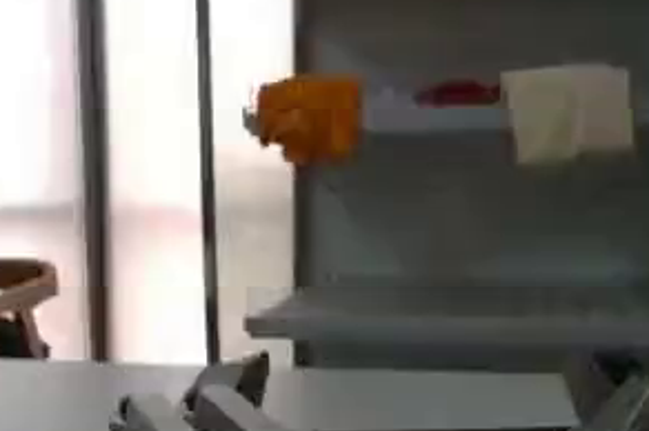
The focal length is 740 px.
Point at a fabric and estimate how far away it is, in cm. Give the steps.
Location: (567, 103)
Opposite edges: (508, 119), (630, 106)
Size in the image = sqrt((630 - 508)^2 + (119 - 106)^2) = 123 px
Actual size ≈ 19.5 cm
Depth = focal length * actual size / size in the image = 740 * 19.5 / 123 = 117.3 cm
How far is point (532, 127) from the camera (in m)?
1.209
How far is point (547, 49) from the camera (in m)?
1.592
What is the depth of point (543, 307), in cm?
133.9
